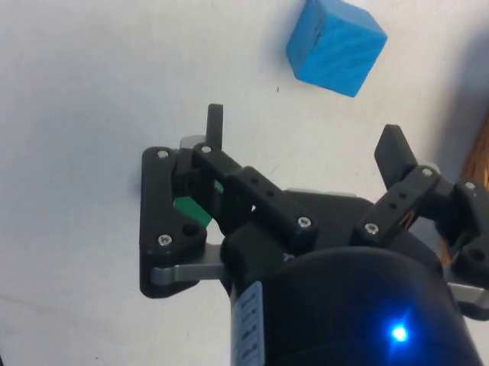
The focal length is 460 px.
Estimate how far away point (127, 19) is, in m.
0.349
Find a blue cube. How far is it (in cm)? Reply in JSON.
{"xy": [337, 42], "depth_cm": 31.8}
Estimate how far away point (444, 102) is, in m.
0.414
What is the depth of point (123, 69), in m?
0.374
